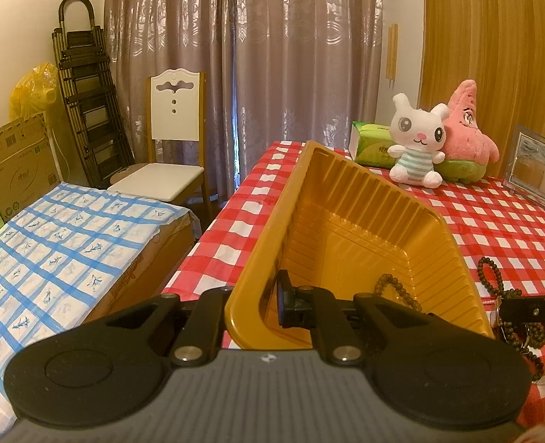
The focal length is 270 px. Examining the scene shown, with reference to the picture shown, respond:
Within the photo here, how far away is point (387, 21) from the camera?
86.4 centimetres

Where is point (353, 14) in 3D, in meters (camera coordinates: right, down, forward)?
(0.429, -1.064, 1.055)

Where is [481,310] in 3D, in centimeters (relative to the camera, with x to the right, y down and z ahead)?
(18.7, 8.2, 17.9)

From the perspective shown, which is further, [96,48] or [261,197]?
[96,48]

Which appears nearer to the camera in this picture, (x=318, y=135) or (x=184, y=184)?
(x=184, y=184)

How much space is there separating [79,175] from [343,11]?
1.895 m

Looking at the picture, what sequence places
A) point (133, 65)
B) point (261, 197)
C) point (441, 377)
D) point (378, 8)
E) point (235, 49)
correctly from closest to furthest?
point (441, 377), point (261, 197), point (378, 8), point (235, 49), point (133, 65)

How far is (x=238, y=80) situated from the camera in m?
1.397

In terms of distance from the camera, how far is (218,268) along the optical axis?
0.959 ft

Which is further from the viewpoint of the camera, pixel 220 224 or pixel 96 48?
pixel 96 48

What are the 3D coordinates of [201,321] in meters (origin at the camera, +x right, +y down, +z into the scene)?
(-0.021, 0.030, 0.075)

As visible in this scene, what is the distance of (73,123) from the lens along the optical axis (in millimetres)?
1333

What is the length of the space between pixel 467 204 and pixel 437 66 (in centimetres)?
33.9

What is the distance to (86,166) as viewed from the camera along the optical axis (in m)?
1.507

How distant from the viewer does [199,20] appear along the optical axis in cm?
122.3

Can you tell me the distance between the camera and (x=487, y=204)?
1.471ft

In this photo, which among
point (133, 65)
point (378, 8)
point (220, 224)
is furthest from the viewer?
point (133, 65)

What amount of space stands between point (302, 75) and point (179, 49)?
78.9cm

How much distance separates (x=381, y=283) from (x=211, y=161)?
154.8 centimetres

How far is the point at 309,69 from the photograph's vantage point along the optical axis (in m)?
1.309

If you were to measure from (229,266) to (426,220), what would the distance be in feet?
0.840

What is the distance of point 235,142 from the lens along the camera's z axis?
5.298 ft

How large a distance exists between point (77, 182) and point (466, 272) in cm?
196.5
